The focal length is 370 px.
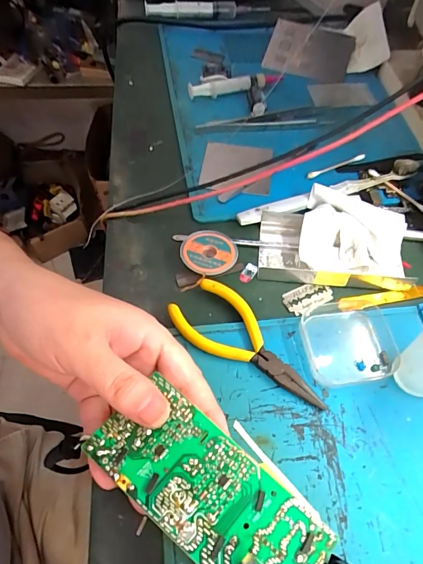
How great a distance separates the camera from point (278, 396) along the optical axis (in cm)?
24.7

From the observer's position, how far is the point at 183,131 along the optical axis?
0.42 meters

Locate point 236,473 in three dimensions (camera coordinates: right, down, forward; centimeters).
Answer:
(1.4, 10.4, 18.6)

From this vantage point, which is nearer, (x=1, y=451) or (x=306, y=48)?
(x=1, y=451)

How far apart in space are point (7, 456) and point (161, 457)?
11.62 inches

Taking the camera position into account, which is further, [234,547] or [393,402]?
[393,402]

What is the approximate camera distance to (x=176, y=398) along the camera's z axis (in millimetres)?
204

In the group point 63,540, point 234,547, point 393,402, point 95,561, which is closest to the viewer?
point 234,547

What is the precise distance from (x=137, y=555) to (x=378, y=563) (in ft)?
0.45

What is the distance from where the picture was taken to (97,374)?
7.51 inches

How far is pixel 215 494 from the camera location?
18.1 centimetres

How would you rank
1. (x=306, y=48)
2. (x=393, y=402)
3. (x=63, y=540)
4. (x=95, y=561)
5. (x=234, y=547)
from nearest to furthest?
(x=234, y=547) < (x=95, y=561) < (x=393, y=402) < (x=63, y=540) < (x=306, y=48)

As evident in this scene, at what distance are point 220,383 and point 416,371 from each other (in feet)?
0.43

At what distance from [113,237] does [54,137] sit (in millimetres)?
1353

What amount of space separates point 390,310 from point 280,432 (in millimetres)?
135

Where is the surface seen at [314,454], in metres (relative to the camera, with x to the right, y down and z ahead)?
(0.068, 0.113, 0.222)

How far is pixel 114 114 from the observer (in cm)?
42.8

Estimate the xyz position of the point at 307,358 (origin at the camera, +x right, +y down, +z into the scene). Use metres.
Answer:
(0.071, 0.059, 0.263)

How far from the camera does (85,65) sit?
926 millimetres

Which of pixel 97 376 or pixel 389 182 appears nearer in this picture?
pixel 97 376

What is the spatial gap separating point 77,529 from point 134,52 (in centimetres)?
54.5

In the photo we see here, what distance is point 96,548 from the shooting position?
0.639 ft

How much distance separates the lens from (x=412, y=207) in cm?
35.4
